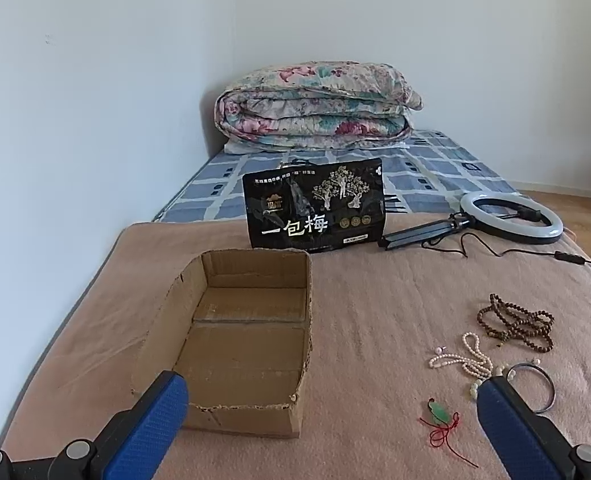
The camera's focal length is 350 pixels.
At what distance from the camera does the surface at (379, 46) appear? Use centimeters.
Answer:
About 149.0cm
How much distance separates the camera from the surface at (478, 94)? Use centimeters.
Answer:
About 154.2cm
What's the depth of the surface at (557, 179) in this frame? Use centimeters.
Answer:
About 169.0cm
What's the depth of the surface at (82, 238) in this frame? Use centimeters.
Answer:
About 55.6cm
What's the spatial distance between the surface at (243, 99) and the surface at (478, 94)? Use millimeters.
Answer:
About 1212mm
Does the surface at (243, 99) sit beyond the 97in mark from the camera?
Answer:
No
